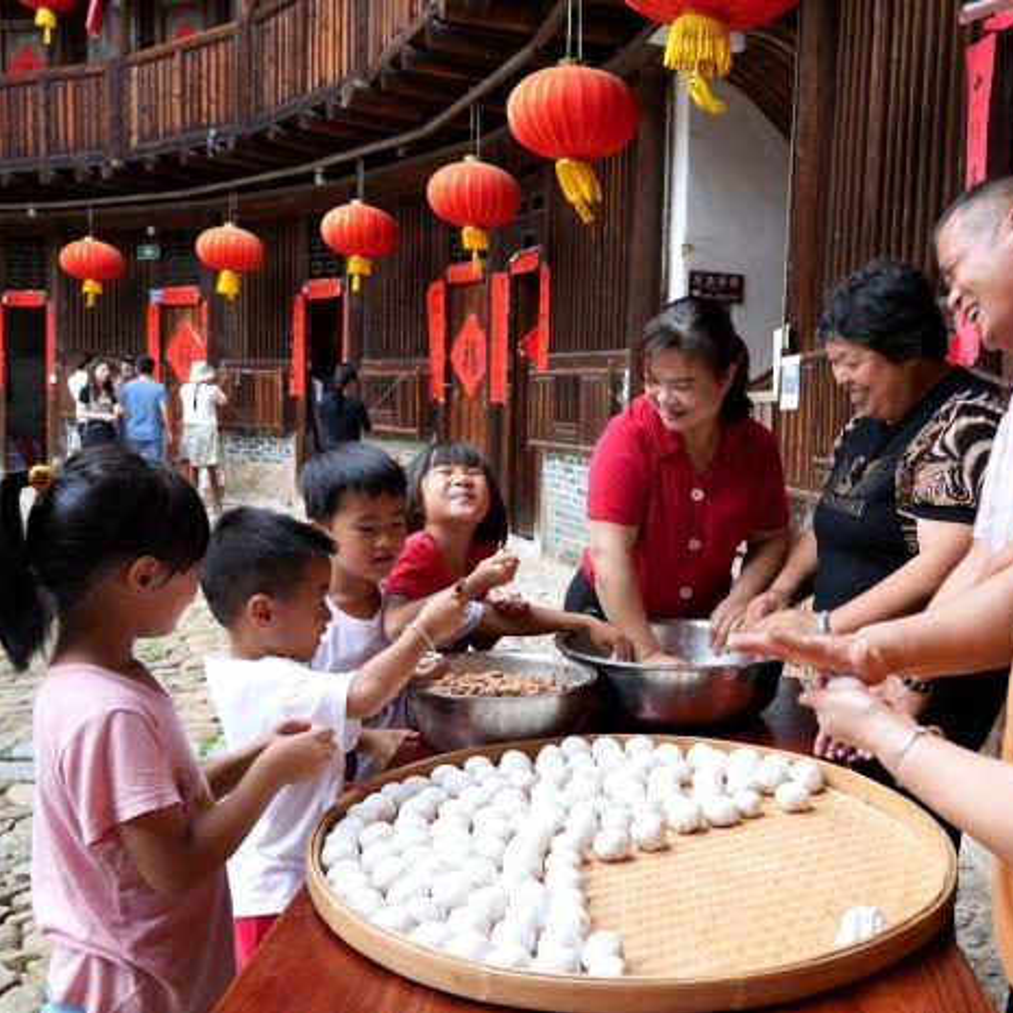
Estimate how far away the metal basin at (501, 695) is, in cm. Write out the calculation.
Edges: (405, 710), (596, 681)
True size ~ 35.7 cm
Size in the image = sqrt((596 - 405)**2 + (710 - 681)**2) = 193 px
Focal length ~ 1020 px
Distance from the camera = focal length * true size / size in the image = 1020 * 35.7 / 193 = 188.7 cm
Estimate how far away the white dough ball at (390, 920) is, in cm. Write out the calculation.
Edges: (376, 911), (415, 926)
True size ~ 5.0 cm
Size in the image = sqrt((415 - 376)**2 + (926 - 911)**2) = 42 px
Distance from the camera = focal length * true size / size in the image = 1020 * 5.0 / 42 = 121.4 cm
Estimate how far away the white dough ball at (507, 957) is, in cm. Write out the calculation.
Edges: (486, 954), (531, 961)
True size ~ 5.3 cm
Size in the image = sqrt((531 - 486)**2 + (961 - 954)**2) = 46 px
Distance from the camera = focal length * true size / size in the image = 1020 * 5.3 / 46 = 117.5 cm
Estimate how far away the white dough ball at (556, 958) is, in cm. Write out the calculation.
Edges: (531, 961), (581, 961)
True size ~ 5.6 cm
Size in the image = 581 - 531 = 50 px
Distance from the camera = focal length * true size / size in the image = 1020 * 5.6 / 50 = 114.2 cm
